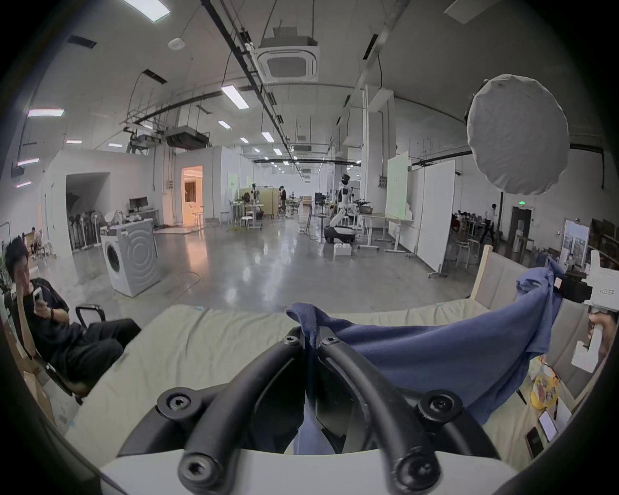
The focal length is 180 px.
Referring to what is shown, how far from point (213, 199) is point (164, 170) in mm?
2392

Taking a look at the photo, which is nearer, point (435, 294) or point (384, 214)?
point (435, 294)

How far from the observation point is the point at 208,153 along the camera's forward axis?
555.2 centimetres

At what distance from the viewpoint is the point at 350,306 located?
179.8 cm

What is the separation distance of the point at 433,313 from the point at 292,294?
58.42 inches

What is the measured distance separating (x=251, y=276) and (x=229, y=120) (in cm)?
663.0

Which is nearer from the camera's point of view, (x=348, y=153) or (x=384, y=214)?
(x=384, y=214)

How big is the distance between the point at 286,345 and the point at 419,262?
369.0cm

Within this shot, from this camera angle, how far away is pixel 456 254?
305.1cm

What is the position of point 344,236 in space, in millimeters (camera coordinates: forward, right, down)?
(3921, 743, -251)

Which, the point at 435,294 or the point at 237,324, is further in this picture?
the point at 435,294

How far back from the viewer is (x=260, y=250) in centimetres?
361.0

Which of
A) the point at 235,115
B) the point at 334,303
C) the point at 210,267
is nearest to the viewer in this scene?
the point at 334,303

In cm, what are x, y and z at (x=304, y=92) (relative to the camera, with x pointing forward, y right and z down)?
(478.5, -19.2, -531.1)

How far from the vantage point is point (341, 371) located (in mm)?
67

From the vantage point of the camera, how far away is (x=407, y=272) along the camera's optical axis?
2.675 m

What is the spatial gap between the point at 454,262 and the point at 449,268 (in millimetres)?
589

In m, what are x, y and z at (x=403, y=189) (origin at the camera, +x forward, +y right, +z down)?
(3.339, 1.930, -1.200)

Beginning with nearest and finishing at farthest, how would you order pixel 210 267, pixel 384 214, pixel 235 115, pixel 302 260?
1. pixel 210 267
2. pixel 302 260
3. pixel 384 214
4. pixel 235 115

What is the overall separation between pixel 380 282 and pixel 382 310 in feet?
2.223

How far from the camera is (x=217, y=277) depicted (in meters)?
2.297

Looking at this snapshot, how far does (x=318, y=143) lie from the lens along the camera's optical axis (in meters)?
6.968

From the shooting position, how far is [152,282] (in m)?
1.761
